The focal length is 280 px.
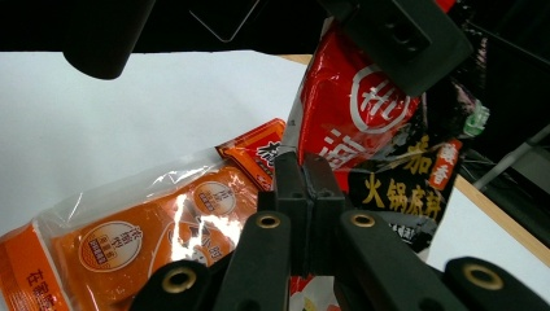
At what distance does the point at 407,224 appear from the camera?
128 mm

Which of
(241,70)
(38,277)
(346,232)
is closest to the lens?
(346,232)

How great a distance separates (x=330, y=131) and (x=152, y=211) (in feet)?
0.513

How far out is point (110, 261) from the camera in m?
0.173

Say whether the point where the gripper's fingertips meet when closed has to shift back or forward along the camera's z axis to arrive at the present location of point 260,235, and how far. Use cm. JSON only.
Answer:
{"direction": "back", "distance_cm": 4.8}

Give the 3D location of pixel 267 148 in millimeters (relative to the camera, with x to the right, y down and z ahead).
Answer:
(-7, -8, 309)

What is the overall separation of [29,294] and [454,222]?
38.9 cm

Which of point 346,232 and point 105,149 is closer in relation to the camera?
point 346,232

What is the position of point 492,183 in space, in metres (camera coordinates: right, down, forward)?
(1.322, 0.170, 1.699)

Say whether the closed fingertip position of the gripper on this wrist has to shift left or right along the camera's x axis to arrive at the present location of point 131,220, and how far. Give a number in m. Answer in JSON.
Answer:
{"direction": "left", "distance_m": 0.108}

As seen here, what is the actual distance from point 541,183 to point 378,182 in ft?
5.550

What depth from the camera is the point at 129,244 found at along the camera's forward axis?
0.599 feet

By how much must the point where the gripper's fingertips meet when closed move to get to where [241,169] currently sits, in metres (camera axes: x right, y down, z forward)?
(-0.040, 0.006, 0.156)

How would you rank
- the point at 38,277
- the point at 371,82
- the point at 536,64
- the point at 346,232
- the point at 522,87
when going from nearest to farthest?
the point at 346,232, the point at 371,82, the point at 38,277, the point at 536,64, the point at 522,87

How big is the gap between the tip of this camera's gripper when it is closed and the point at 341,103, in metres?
0.032

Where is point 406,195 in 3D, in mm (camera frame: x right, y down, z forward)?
(60, 18, 128)

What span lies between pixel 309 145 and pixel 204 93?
0.930 ft

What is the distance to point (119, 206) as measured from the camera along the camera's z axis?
216mm

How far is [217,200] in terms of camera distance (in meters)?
0.231

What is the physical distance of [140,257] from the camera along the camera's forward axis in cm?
18.0

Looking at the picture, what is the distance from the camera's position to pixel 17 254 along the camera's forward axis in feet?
0.573

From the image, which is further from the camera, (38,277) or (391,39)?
(38,277)

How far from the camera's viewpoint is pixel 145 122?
0.298 meters

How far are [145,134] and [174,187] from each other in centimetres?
7.7

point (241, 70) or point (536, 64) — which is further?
point (536, 64)

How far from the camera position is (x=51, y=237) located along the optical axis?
0.183 m
